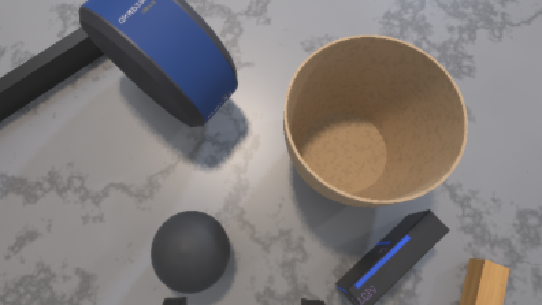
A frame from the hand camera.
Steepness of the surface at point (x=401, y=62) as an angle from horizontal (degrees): 87
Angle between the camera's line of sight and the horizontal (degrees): 76
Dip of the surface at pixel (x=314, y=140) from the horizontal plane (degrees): 0
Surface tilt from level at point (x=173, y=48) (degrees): 34
